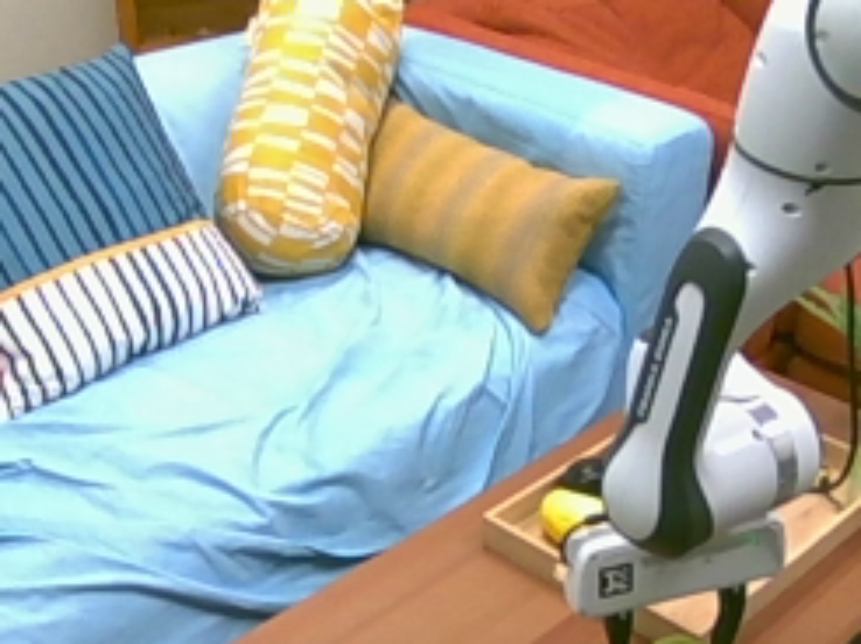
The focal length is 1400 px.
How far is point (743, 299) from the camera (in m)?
0.923
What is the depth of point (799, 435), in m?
1.054
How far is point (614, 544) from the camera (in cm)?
118.0
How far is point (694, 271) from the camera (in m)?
0.942
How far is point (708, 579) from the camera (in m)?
1.224
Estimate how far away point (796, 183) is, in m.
0.897
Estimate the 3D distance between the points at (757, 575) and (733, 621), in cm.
5.3
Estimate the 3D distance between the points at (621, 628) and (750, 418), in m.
0.266
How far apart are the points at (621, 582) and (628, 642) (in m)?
0.070
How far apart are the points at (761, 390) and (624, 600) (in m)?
0.237
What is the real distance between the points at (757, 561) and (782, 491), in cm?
18.6
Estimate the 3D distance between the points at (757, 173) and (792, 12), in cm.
10.1
